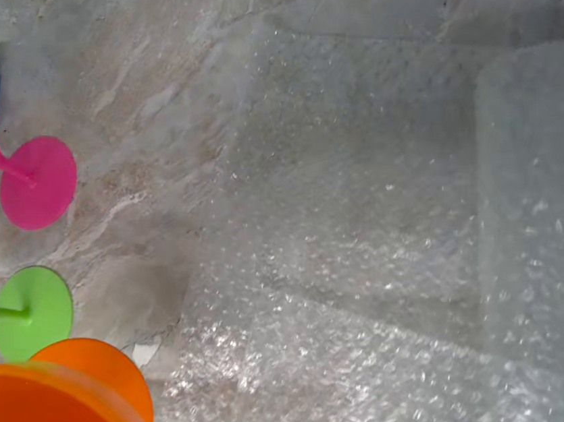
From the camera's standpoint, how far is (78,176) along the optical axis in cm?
33.5

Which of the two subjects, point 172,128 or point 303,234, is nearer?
point 303,234

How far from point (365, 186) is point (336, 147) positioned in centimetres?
3.1

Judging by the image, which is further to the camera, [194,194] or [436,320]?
[194,194]

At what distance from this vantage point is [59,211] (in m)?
0.33

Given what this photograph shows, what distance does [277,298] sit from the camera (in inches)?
11.75

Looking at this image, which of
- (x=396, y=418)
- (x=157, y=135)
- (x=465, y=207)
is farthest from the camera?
(x=157, y=135)

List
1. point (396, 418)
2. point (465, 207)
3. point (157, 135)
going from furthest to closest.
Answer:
point (157, 135)
point (465, 207)
point (396, 418)

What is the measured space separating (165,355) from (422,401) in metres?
0.15

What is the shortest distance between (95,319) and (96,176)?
10.4 centimetres

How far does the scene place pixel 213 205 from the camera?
320 millimetres

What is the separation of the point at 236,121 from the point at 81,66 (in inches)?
5.74

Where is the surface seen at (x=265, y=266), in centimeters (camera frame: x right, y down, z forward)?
(-1.3, 3.5, 30.6)

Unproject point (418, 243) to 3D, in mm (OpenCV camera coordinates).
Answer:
(76, 20, 303)

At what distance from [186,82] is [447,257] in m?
0.21

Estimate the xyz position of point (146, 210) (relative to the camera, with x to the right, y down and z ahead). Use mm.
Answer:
(-100, 0, 323)

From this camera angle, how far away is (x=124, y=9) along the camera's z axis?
369 millimetres

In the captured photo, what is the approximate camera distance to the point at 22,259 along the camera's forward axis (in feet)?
1.05

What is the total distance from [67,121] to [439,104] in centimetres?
26.8

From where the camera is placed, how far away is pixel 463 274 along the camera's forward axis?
0.30m

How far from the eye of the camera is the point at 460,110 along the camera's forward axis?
0.32 meters

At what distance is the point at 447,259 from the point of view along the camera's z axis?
0.981 feet
